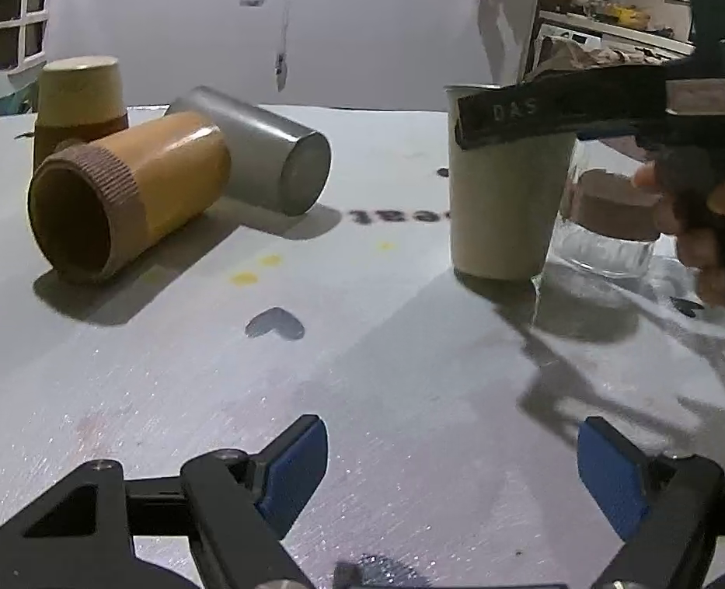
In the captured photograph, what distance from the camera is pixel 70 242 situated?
11.31 inches

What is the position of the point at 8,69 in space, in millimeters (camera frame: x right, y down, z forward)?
(-663, -398, 860)

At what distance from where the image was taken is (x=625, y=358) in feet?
0.870

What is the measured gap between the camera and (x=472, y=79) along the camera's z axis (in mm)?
1269

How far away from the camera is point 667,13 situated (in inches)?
97.53

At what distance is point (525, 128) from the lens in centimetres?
19.0

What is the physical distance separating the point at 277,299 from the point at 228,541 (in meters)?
0.219

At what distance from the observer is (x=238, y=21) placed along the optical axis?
1.111 meters

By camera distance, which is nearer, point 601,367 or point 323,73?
point 601,367

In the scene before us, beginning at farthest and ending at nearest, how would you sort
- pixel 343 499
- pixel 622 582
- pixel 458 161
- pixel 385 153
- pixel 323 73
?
1. pixel 323 73
2. pixel 385 153
3. pixel 458 161
4. pixel 343 499
5. pixel 622 582

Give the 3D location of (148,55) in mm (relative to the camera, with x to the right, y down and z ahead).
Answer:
(-470, -496, 1100)

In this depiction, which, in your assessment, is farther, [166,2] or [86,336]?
[166,2]

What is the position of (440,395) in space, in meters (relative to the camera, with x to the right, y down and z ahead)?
(0.031, 0.042, 0.235)

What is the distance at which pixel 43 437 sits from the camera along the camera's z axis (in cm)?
19.1

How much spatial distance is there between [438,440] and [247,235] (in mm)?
193

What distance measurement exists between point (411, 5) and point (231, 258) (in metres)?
1.044

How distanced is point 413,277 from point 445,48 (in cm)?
106.2

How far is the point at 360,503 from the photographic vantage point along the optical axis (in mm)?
183

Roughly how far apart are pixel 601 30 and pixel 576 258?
270.1 centimetres

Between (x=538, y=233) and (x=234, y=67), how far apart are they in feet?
3.382

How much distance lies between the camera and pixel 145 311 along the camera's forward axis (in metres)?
0.269

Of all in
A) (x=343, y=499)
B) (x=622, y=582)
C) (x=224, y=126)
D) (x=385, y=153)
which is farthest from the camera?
(x=385, y=153)

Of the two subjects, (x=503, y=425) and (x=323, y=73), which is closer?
(x=503, y=425)
